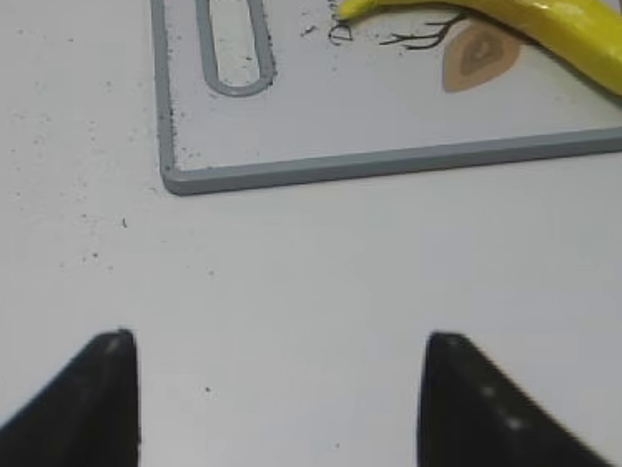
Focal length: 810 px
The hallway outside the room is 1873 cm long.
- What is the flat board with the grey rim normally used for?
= It looks like a cutting board, which is normally used for chopping food on.
- The board at 393,160 further away than the point at 444,388? Yes or no?
= yes
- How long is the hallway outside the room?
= 1873 cm
- how far apart the board at 393,160 and the point at 557,311
Report lengths in metres. No need to be exact.
= 0.11
- Is the point at 77,228 nearer than 0.69 m to the camera or not? Yes or no?
= yes
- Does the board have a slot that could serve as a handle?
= Yes, there is a long rounded slot near one side of the board.
- Which would the camera see as farther away: the point at 557,311 or the point at 325,22?
= point at 325,22
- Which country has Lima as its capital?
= Lima is the capital of Peru.
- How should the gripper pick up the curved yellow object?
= It should close gently around the middle of it so that it isn't squashed.
